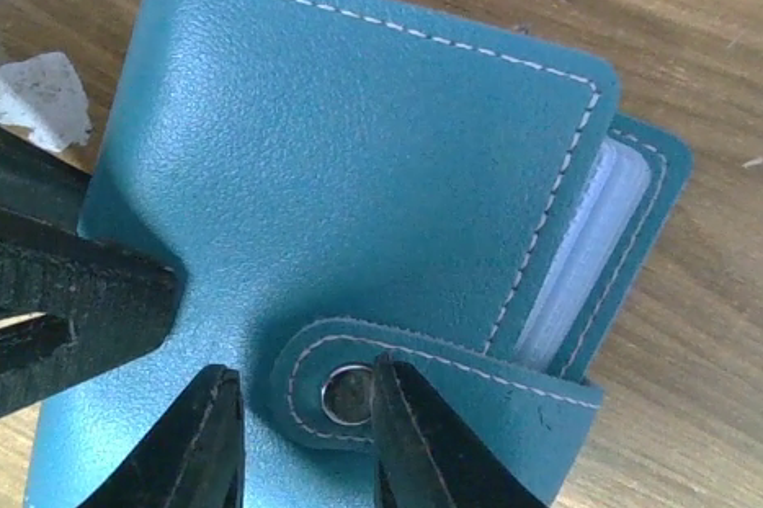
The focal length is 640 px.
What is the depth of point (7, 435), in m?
0.14
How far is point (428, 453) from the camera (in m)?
0.07
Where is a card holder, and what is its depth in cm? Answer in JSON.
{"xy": [361, 173], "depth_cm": 8.8}
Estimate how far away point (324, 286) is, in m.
0.09
